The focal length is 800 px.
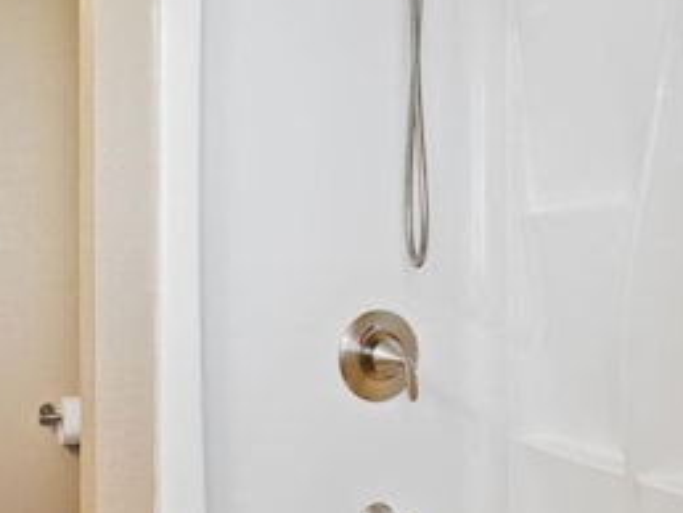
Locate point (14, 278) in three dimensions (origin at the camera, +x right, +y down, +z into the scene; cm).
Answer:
(-97, 7, 246)

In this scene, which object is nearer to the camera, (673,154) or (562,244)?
(673,154)

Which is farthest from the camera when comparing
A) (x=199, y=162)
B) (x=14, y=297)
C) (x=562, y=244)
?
(x=14, y=297)

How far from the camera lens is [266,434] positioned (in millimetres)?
1295

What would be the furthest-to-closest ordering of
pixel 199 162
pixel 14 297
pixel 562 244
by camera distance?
pixel 14 297 → pixel 562 244 → pixel 199 162

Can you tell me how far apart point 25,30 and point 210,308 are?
1.61 m

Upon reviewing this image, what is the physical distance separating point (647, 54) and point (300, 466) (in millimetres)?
888

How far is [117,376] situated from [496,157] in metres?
0.80

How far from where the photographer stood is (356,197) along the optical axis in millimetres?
1383

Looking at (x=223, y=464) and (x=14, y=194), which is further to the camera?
(x=14, y=194)

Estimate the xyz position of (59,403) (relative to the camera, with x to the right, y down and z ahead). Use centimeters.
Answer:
(-84, 45, 248)

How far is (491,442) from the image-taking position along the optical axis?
1.52 meters

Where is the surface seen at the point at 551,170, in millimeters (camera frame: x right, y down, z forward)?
(399, -161, 1468)

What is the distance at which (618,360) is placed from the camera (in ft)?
4.39

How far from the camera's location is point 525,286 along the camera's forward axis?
1.53 m

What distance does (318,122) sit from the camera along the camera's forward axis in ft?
4.42

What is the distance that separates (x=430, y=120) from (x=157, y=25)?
1.71ft

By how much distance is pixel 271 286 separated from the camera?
1.30 m

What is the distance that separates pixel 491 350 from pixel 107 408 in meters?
0.71

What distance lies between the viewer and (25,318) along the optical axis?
97.5 inches

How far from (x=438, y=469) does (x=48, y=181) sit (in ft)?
5.33

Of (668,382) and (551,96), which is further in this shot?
(551,96)

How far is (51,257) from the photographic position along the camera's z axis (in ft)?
8.25
